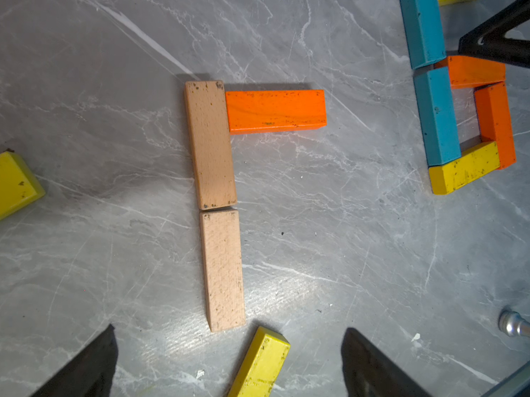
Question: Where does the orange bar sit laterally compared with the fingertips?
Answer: right 36mm

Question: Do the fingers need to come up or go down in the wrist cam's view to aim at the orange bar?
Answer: up

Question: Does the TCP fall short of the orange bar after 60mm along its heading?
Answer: yep

